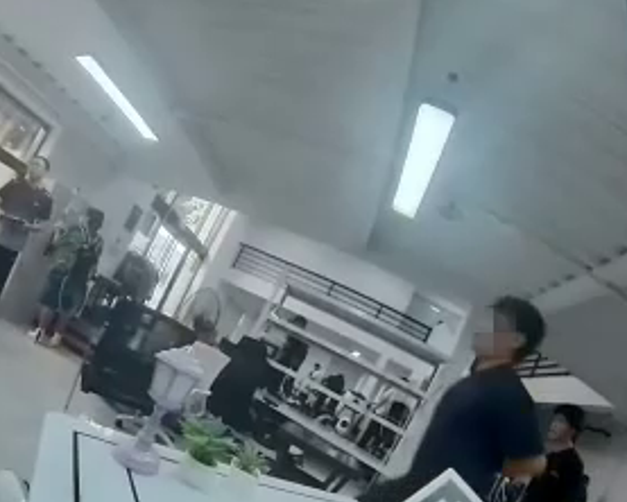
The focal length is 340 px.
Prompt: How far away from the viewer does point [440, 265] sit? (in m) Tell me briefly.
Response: Point [440, 265] appears at a camera distance of 4.10 m.

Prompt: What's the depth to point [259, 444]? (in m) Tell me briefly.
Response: In this image, the depth of point [259, 444] is roughly 2.94 m.

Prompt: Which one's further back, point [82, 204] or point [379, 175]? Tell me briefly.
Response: Seen from the camera, of point [82, 204] and point [379, 175] the further one is point [82, 204].

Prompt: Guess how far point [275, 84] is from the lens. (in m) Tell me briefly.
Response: The distance from the camera to point [275, 84] is 2.73 m.

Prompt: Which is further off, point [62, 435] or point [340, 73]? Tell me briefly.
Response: In this photo, of point [62, 435] and point [340, 73], the more distant one is point [340, 73].

